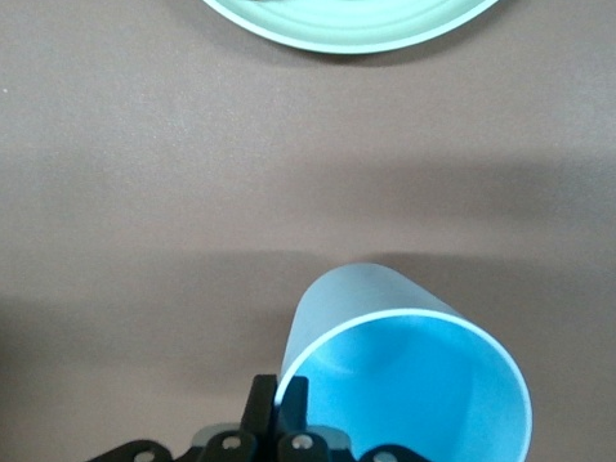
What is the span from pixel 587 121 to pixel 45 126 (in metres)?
0.268

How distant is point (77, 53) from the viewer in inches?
9.74

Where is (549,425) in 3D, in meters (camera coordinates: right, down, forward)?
(0.129, 0.104, 0.263)

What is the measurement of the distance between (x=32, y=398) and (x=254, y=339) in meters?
0.134

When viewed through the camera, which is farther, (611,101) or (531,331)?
(531,331)

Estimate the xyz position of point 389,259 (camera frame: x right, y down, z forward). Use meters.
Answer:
(0.042, 0.014, 0.254)

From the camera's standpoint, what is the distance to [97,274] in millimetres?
266

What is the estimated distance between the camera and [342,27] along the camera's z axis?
22.8 centimetres

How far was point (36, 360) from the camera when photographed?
0.277m

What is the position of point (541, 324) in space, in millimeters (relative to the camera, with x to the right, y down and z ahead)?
(120, 48, 254)

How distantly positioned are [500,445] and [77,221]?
8.82 inches

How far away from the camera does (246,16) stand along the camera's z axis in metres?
0.219

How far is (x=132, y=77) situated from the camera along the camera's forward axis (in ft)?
0.813

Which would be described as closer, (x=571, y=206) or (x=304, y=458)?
(x=304, y=458)

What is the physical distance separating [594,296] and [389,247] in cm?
10.6

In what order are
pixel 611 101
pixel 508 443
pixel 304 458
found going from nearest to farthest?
pixel 304 458, pixel 508 443, pixel 611 101

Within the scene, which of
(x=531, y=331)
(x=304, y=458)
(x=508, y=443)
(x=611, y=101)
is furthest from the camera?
(x=531, y=331)

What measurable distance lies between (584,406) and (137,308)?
24.3 cm

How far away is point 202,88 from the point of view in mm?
246

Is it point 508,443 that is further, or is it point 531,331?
point 531,331

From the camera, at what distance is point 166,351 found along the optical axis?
27.1 centimetres

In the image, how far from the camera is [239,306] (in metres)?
0.264

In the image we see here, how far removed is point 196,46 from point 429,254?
0.154m
